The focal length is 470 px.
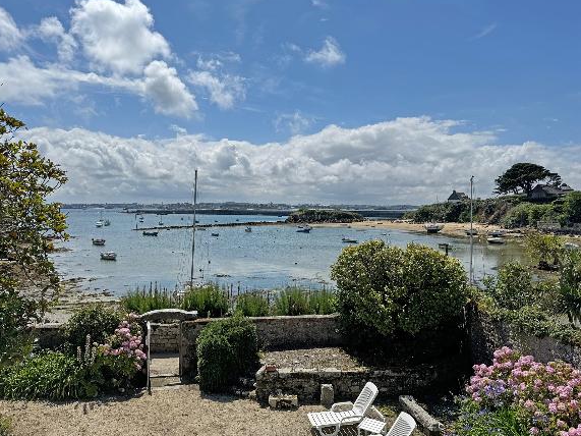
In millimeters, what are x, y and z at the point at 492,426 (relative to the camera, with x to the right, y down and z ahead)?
(3155, 3244, 7267)

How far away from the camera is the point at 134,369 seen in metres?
9.64

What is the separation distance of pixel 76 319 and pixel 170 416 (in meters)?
3.41

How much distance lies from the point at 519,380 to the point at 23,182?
966 cm

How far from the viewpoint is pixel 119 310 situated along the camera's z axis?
1197 centimetres

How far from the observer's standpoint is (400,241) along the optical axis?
75.8 metres

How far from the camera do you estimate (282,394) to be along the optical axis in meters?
9.33

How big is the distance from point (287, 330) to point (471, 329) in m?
4.38

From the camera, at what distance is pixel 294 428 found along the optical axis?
8.02 m

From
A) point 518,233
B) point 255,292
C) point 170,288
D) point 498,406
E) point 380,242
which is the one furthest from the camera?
point 518,233

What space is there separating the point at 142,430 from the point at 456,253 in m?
53.6

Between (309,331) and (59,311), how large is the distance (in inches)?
677

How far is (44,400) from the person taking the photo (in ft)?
28.9

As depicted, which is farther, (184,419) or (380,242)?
(380,242)

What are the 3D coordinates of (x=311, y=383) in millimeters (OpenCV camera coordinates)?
(437, 3387, 9531)

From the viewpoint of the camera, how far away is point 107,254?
169 feet

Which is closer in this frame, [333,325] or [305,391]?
[305,391]

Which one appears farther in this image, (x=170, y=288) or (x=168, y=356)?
(x=170, y=288)

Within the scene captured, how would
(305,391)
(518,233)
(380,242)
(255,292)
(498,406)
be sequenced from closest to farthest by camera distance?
(498,406)
(305,391)
(380,242)
(255,292)
(518,233)

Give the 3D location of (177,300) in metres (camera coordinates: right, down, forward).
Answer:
(-3.16, 2.29, 12.99)

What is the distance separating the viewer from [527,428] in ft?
23.1

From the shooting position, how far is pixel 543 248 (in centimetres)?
1307

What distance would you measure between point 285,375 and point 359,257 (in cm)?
346
